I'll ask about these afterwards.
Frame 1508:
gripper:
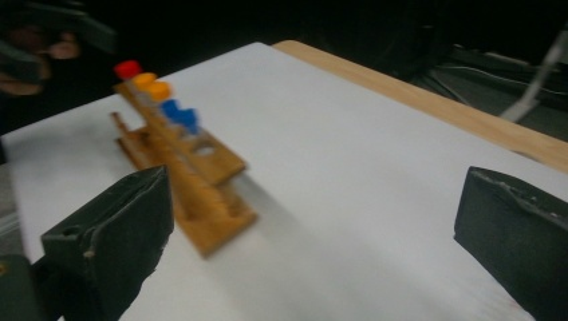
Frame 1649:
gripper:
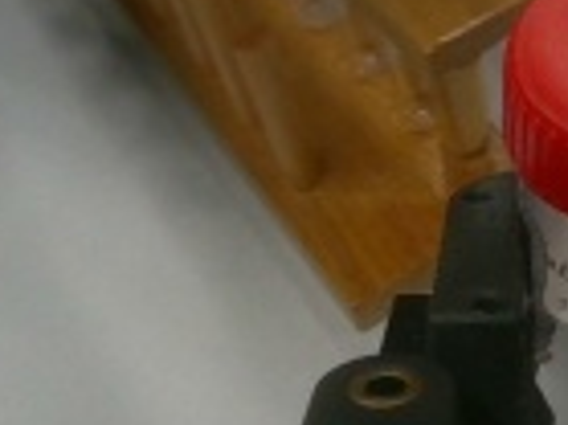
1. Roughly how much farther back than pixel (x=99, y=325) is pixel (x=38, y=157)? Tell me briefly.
The depth of pixel (x=38, y=157) exceeds that of pixel (x=99, y=325) by 4.6 centimetres.
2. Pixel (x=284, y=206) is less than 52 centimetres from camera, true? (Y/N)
Y
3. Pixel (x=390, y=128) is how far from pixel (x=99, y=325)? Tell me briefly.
The direct distance between pixel (x=99, y=325) and pixel (x=390, y=128) works out to 9.8 centimetres.
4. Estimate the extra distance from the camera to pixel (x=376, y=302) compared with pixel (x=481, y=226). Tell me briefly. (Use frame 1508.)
Along the optical axis, pixel (x=376, y=302) is offset behind pixel (x=481, y=226) by 16.5 centimetres.
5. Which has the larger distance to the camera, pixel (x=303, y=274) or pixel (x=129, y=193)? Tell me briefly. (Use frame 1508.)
From the camera's viewpoint, the farther of pixel (x=303, y=274) and pixel (x=129, y=193) is pixel (x=303, y=274).
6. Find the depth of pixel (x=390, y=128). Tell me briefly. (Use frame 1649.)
Measured from the camera, pixel (x=390, y=128) is 26.8 centimetres away.
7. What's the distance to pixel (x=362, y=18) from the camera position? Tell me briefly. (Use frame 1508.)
Pixel (x=362, y=18) has a depth from the camera of 146.7 centimetres.
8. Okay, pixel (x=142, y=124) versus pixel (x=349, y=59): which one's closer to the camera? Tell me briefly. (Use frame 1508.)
Between pixel (x=349, y=59) and pixel (x=142, y=124), the nearer to the camera turns out to be pixel (x=142, y=124).
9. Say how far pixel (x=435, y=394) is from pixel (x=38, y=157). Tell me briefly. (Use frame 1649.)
Straight-line distance, pixel (x=435, y=394) to pixel (x=38, y=157): 26.1 centimetres.
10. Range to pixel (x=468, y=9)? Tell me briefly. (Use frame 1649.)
The camera sees pixel (x=468, y=9) at a depth of 18.9 centimetres.
